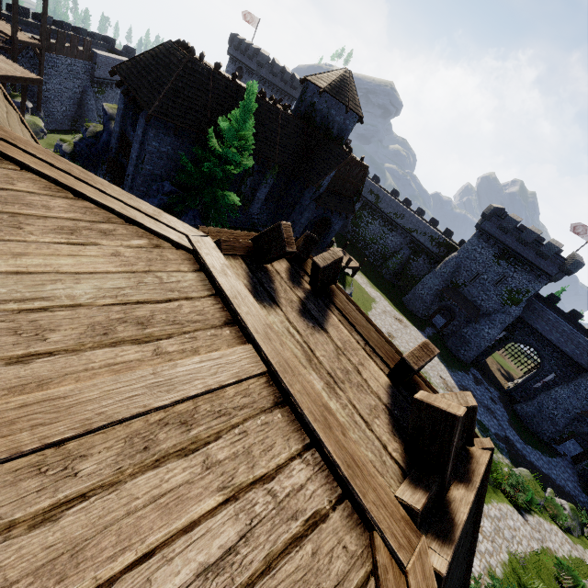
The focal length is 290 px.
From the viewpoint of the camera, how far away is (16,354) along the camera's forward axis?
134 centimetres

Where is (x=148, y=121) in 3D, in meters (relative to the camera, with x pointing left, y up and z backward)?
(7.91, 9.36, -15.97)

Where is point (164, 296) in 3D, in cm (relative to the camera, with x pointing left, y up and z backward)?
(91, -2, -207)

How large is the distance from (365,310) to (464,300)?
1519 cm

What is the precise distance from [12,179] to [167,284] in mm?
1368

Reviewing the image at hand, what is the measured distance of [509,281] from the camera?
3659 centimetres

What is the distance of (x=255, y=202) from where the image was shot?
24969 mm

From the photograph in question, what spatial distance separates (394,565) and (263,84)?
203 feet

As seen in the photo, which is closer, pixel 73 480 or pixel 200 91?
pixel 73 480

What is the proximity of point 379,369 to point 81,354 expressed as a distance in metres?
2.25

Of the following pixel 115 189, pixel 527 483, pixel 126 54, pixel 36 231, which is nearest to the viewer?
pixel 36 231

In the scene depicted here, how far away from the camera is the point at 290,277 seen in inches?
123

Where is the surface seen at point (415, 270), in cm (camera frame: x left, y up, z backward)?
(-1953, 376, -4716)

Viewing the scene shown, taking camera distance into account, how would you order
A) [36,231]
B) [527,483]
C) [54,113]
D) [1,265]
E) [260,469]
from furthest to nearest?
[54,113]
[527,483]
[36,231]
[1,265]
[260,469]

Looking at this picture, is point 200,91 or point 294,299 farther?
point 200,91

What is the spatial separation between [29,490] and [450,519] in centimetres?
213

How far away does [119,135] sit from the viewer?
20000 mm

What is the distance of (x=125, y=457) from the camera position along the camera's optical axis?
4.11ft

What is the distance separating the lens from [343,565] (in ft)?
4.48

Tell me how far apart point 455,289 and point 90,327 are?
4525cm

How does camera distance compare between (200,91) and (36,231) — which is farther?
(200,91)

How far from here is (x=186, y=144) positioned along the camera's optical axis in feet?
60.8

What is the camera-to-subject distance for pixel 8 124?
12.4 ft
